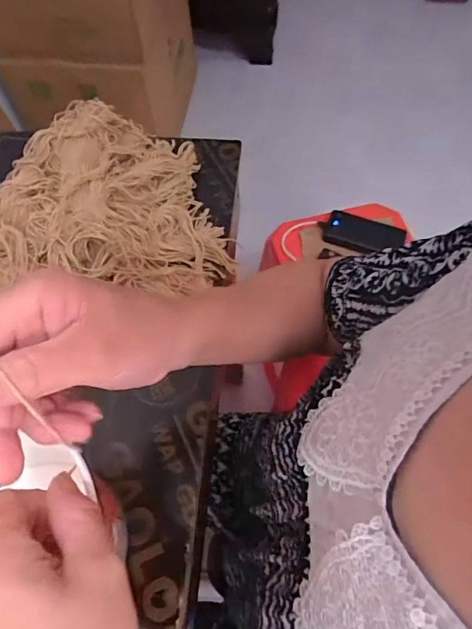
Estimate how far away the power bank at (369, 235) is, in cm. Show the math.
Edges: (324, 222), (403, 245)
Actual span ≈ 16.4 cm
Apparent span = √((403 − 324)² + (245 − 222)²) = 82 px
Focal length ≈ 430 px
Distance from the camera = focal length × actual span / apparent span = 430 × 16.4 / 82 = 86.0 cm
